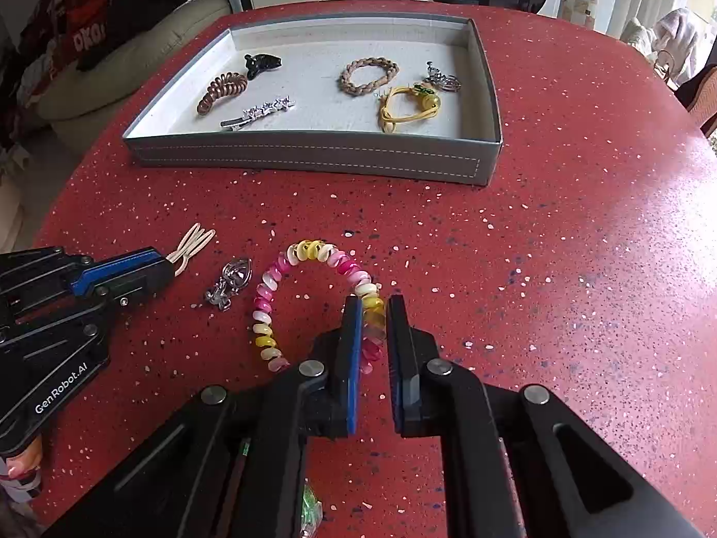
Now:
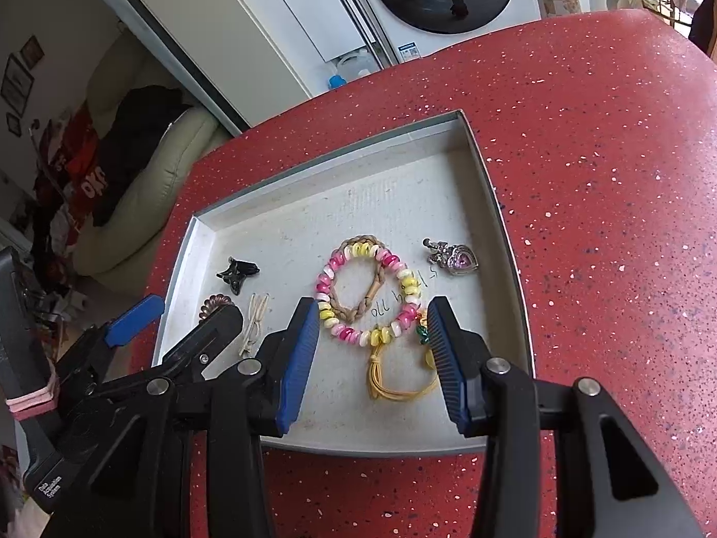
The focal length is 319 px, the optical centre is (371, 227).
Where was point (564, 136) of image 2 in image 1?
[534, 66]
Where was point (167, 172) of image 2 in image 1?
[174, 33]
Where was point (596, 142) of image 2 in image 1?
[556, 76]
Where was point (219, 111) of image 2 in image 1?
[238, 5]
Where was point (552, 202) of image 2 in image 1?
[516, 85]
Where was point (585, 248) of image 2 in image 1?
[534, 110]
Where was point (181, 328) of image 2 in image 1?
[182, 96]
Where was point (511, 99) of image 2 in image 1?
[505, 40]
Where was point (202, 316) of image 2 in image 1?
[214, 82]
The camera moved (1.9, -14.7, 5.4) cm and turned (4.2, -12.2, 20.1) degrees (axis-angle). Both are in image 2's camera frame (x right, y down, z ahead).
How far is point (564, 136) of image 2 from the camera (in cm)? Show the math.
In image 1: (534, 66)
Lens distortion: too large to triangulate
Depth by eye ~ 20.3 cm
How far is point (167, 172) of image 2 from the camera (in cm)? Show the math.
In image 1: (174, 33)
Lens distortion: too large to triangulate
Depth by eye ~ 77.6 cm
